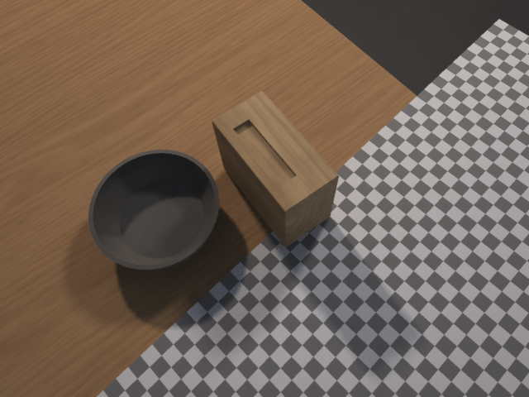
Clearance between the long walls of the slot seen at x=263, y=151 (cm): 1.4 cm
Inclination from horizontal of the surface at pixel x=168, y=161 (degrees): 67°
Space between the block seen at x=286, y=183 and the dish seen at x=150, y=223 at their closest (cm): 1.7 cm
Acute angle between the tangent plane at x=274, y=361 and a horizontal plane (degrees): 0°
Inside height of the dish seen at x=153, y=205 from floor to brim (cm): 2.5 cm
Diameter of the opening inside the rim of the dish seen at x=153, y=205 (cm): 9.9 cm
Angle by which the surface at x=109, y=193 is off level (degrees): 64°
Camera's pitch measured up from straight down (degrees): 25°
